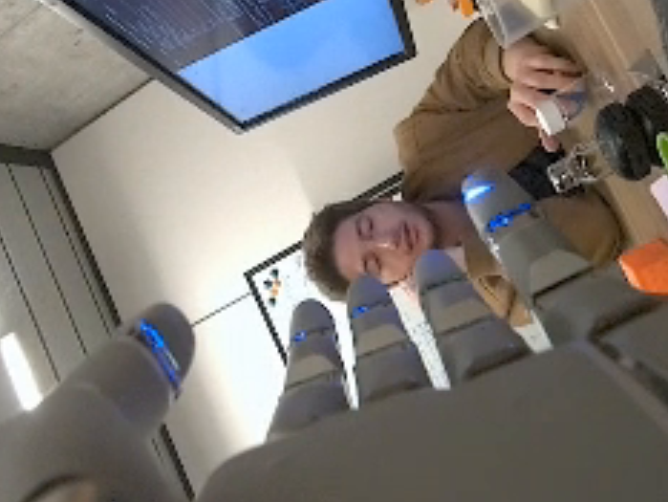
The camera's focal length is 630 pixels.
1. is the spot at <643, 27> more distant from the lens than the spot at <374, 12>
A: No
B: Yes
A
2. How far is the spot at <10, 362> located from the spot at <643, 279>?
A: 107 inches
B: 62 inches
B
3. Is it the case that the spot at <477, 47> is closer to the camera than the spot at <104, 167>?
A: Yes
B: No
A
4. Straight-line distance, the spot at <104, 167> to the spot at <225, 282>?
A: 53 inches
B: 104 inches
C: 202 inches
D: 27 inches
D
5. How far from the camera would you say the spot at <643, 279> is?
A: 22 inches
B: 34 inches
B
6. At what distance from the camera does the spot at <10, 362> appear?
A: 68 inches
B: 32 inches
A
7. how far away is the spot at <225, 282> from the camera in this shot
A: 142 inches
B: 101 inches
C: 71 inches
D: 201 inches
B
8. For the log: distance between the spot at <643, 27> and the spot at <477, 47>?
A: 16 inches
B: 10 inches
C: 27 inches
D: 45 inches
C
